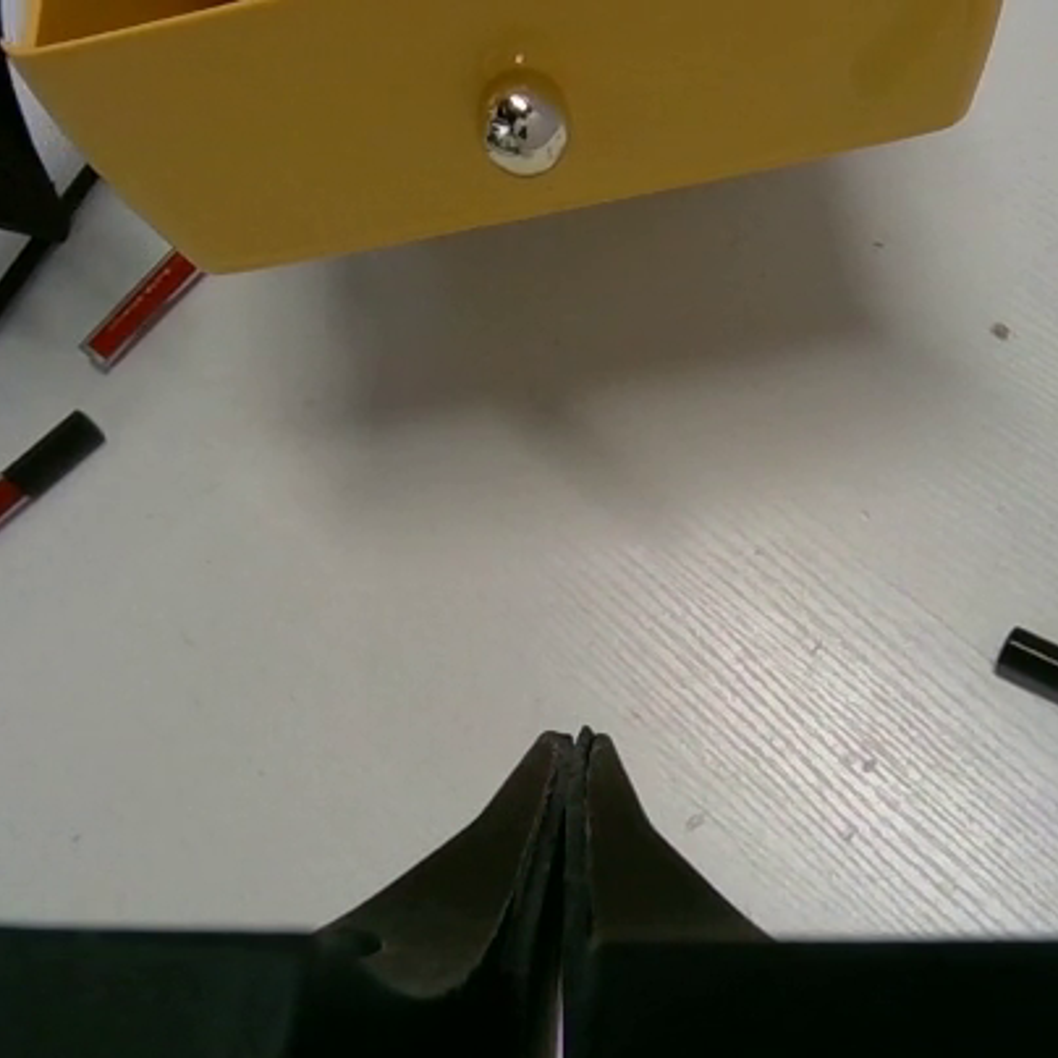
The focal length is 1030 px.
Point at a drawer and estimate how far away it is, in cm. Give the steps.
Pixel: (271, 132)
Opposite edges: (72, 136), (902, 136)
Size in pixels = 902 - 72 = 830 px
True size: about 20.7 cm
Depth = focal length * true size / size in pixels = 1030 * 20.7 / 830 = 25.7 cm
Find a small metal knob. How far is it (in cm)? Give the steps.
Pixel: (522, 119)
Opposite edges: (485, 130), (566, 130)
Size in pixels = 566 - 485 = 81 px
True size: about 1.9 cm
Depth = focal length * true size / size in pixels = 1030 * 1.9 / 81 = 24.2 cm
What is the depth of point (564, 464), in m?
0.37
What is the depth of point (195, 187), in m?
0.26
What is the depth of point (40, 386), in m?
0.42
